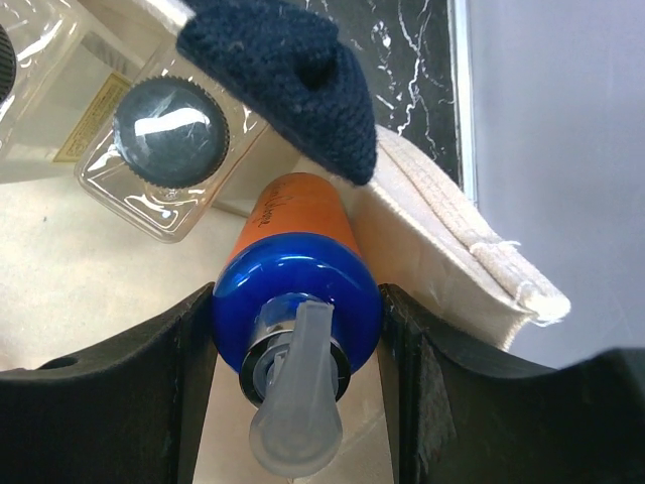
The spot at pixel (x=271, y=364) is how far from the orange-brown blue-capped bottle @ (x=297, y=273)? -> Roughly 2.8 cm.
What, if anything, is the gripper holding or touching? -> The gripper is grasping an orange bottle by its blue top.
I want to know how far the orange-brown blue-capped bottle @ (x=297, y=273) is from the camera. -> Its depth is about 11.8 cm.
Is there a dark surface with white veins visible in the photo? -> Yes, there is.
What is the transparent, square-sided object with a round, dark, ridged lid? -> It is a clear plastic container with a screw-on lid.
